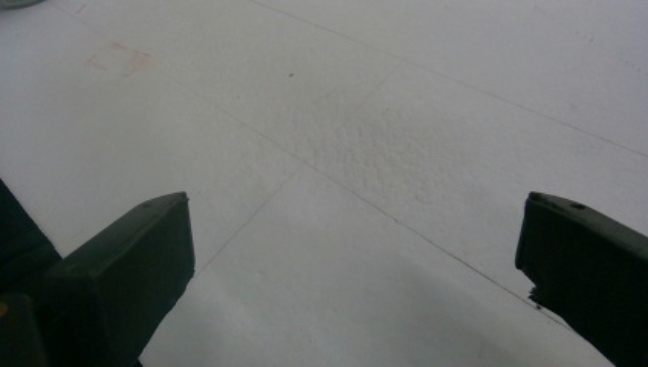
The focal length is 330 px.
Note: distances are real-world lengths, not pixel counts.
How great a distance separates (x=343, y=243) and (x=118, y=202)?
0.392 feet

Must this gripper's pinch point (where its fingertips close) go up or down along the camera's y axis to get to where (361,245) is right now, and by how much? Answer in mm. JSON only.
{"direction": "down", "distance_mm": 21}

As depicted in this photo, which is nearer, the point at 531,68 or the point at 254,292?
the point at 254,292

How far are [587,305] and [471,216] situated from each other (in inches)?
3.01

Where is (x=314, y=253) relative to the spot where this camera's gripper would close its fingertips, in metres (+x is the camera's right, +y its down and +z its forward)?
(-0.013, 0.024, 0.035)

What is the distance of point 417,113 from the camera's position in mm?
181

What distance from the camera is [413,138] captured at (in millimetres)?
173

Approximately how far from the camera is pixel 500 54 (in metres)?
0.198

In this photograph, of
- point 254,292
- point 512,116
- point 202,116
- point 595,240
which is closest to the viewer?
point 595,240

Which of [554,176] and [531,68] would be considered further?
[531,68]

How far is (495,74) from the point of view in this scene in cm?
19.0

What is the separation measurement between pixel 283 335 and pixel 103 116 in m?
0.176

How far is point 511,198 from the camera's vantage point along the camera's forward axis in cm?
15.1

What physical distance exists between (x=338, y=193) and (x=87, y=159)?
0.147 metres

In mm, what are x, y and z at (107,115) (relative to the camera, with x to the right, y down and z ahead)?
(-135, -42, 207)

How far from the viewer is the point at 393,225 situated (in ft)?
0.491

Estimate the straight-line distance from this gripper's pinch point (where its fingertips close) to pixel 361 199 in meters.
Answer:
0.047

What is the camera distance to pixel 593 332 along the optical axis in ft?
0.236

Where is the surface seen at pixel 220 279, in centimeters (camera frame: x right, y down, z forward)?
(-4.5, 4.2, 14.6)

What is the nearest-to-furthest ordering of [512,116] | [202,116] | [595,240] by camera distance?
[595,240]
[512,116]
[202,116]

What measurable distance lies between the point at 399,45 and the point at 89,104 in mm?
204

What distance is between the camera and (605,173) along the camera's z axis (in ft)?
0.499

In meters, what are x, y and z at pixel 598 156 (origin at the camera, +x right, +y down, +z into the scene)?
(0.131, -0.013, 0.157)

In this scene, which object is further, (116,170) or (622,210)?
(116,170)

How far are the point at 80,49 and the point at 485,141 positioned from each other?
287mm

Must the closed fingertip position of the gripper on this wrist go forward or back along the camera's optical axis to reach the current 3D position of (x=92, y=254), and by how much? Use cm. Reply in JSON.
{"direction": "back", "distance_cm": 5.0}

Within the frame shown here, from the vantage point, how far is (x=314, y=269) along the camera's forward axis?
0.144m
